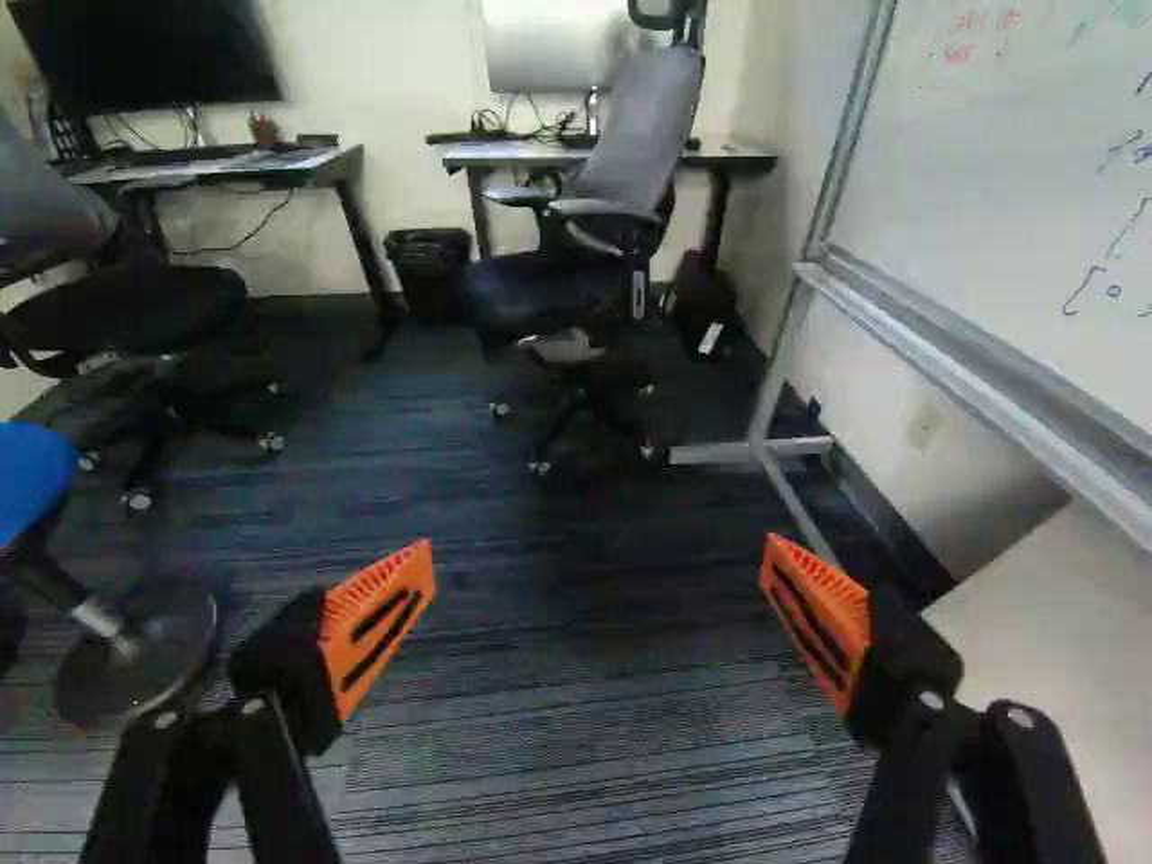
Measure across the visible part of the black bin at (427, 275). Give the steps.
Actual size ≈ 42.2 cm
Edge pixels: (427, 229), (427, 321)
Apparent size = 321 − 229 = 92 px
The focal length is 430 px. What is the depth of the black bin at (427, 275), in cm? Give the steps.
Distance from the camera = focal length × actual size ÷ apparent size = 430 × 42.2 ÷ 92 = 197.2 cm
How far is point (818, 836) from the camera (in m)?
0.73
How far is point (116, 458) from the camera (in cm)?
139.9
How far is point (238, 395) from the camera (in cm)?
160.3
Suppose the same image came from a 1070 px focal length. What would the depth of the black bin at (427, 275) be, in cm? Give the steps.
Distance from the camera = focal length × actual size ÷ apparent size = 1070 × 42.2 ÷ 92 = 490.8 cm
